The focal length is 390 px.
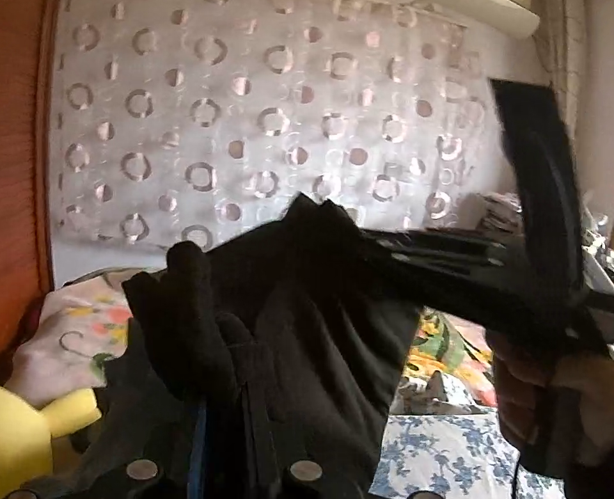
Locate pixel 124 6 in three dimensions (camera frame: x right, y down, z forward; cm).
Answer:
(-77.1, -118.7, 146.8)

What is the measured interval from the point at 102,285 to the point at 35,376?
452mm

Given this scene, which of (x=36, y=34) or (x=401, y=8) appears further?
(x=401, y=8)

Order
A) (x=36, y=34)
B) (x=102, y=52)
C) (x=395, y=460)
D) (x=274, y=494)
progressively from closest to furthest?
(x=274, y=494)
(x=395, y=460)
(x=36, y=34)
(x=102, y=52)

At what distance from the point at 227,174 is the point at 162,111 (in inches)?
16.82

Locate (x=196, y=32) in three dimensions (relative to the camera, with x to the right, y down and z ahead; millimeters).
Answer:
(-451, -1017, 1582)

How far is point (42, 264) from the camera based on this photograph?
2.957 ft

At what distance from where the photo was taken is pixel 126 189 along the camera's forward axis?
1.733m

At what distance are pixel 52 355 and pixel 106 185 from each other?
1.296m

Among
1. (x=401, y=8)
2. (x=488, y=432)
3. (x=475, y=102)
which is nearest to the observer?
(x=488, y=432)

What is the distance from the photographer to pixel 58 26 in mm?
1415

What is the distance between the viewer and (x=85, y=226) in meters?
1.738

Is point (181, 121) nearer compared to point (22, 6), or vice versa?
point (22, 6)

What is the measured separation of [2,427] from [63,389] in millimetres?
268

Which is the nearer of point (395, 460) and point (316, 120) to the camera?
point (395, 460)

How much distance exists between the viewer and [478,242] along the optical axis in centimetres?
27.0

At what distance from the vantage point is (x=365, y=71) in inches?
70.03

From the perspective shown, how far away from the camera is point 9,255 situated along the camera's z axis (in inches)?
28.33

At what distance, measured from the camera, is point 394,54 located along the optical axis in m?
1.769

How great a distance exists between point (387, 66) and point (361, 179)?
59.2 cm

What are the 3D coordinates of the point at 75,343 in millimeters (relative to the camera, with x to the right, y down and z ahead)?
(-460, 183, 678)

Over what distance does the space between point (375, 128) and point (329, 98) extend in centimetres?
26.5

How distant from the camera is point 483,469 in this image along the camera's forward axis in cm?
33.9
